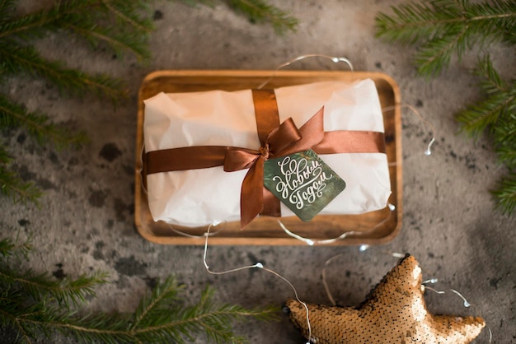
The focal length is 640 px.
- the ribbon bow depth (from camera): 0.66 meters
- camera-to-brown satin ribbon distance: 0.66 meters
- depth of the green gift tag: 0.67 meters
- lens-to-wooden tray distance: 0.75 meters
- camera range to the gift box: 0.67 meters
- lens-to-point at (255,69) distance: 0.78 meters
